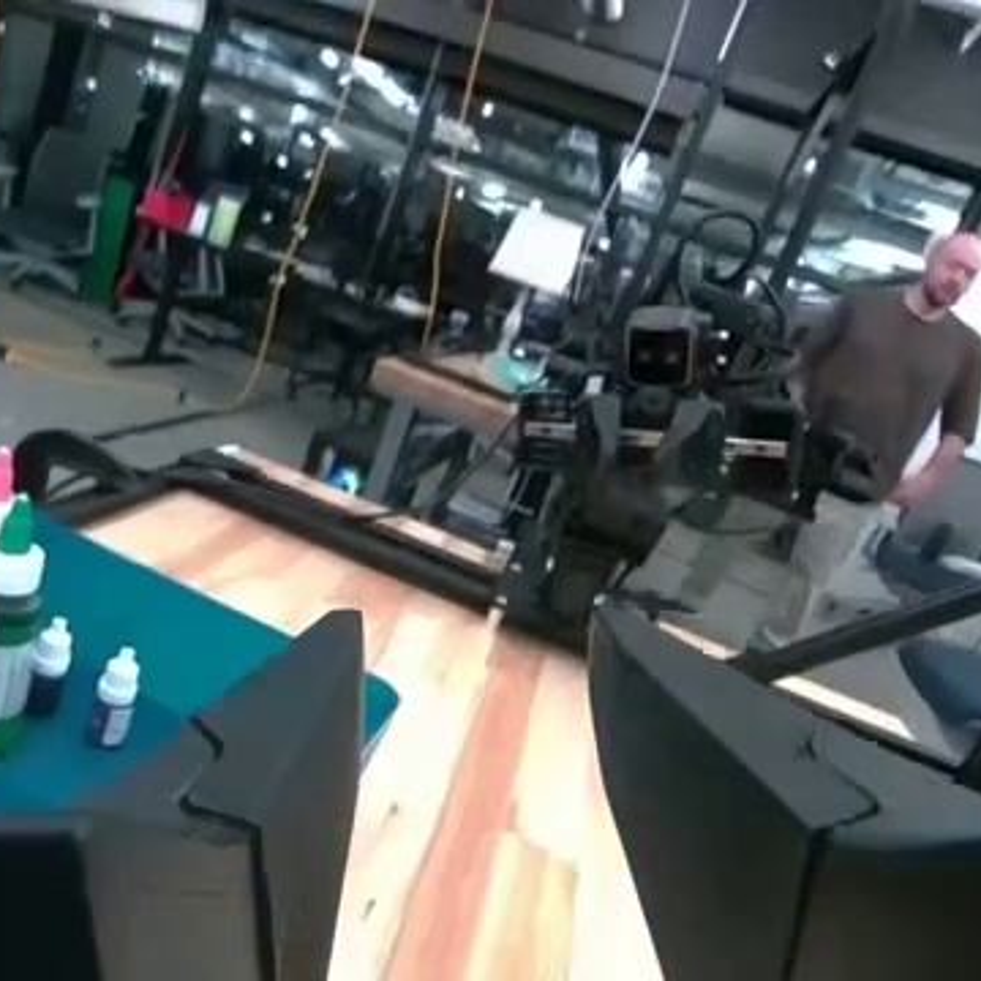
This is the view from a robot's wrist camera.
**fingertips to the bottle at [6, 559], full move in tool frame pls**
left 7.0 in; down 3.7 in; forward 9.5 in

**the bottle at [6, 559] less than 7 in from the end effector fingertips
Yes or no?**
no

